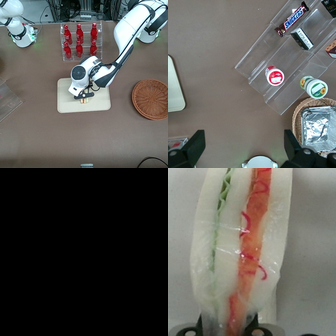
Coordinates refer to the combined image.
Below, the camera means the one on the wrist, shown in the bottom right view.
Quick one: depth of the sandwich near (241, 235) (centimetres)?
13.0 cm
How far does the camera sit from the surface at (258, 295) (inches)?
5.1 in
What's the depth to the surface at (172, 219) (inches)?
8.3 in
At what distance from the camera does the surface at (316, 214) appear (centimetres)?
20.2 cm
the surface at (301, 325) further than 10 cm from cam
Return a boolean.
true
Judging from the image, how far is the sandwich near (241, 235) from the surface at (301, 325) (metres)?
0.134 m
